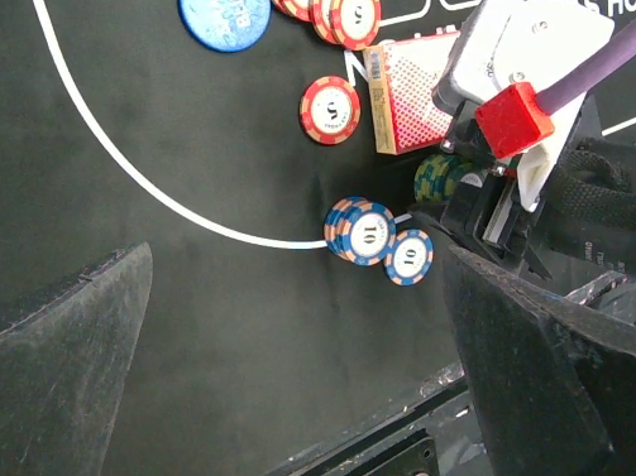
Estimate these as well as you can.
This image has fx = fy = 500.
<question>If the picture were mirrored vertically, on which side of the blue disc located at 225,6 would the red-and-cream round chip located at 329,105 show up, left or right?</question>
<answer>right</answer>
<question>To increase the gap between the blue disc and the red-and-cream round chip located at 329,105 by moving only the blue disc, do I sweep it left or right in the image?</question>
<answer>left</answer>
